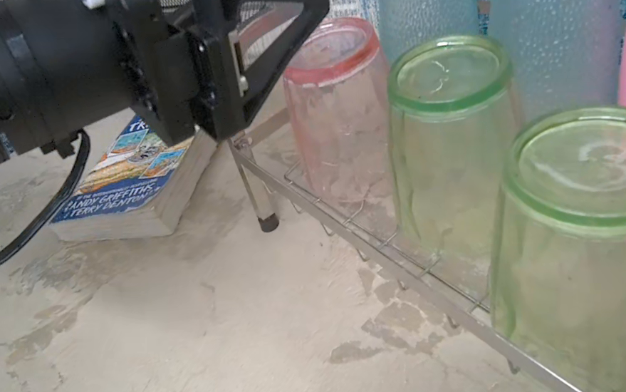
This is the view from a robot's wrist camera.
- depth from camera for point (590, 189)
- The camera is 6.4 inches from point (590, 189).
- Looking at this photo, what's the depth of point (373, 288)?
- It's about 13.3 inches away.
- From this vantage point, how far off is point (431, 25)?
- 12.8 inches.
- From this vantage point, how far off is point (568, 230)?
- Roughly 6.3 inches.
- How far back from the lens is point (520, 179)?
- It's roughly 7.0 inches from the lens.
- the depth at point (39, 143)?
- 7.9 inches or so.
